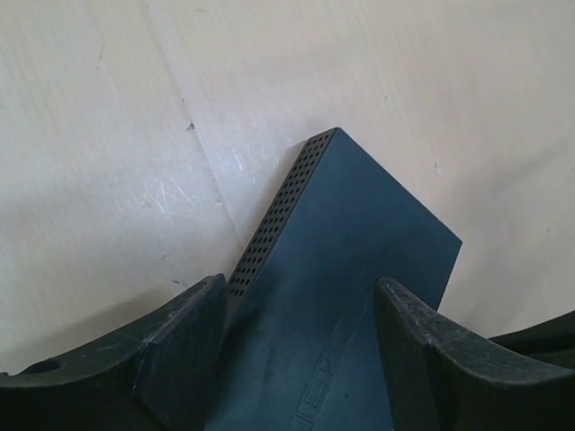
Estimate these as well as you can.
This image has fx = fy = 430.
<question>Between the spot at <341, 120> and the spot at <31, 45>, what's closest to the camera?</question>
<answer>the spot at <31, 45></answer>
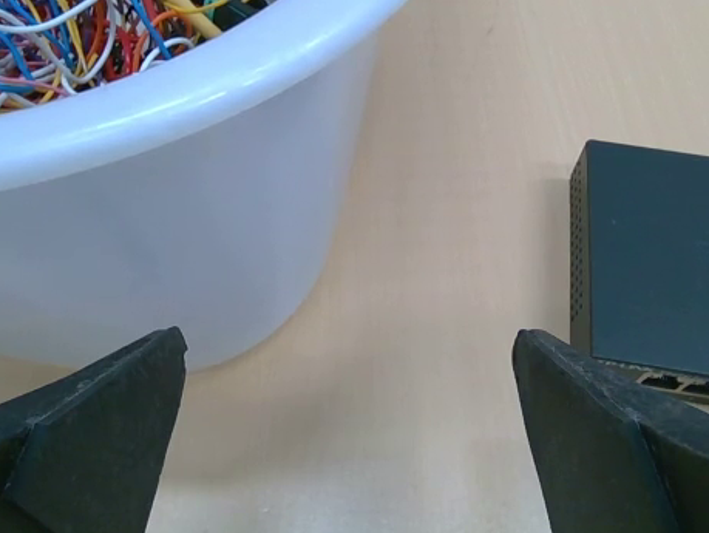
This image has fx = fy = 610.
<question>Between the spot at <468, 246> and the spot at <698, 465>, what's closest to the camera?</question>
<answer>the spot at <698, 465></answer>
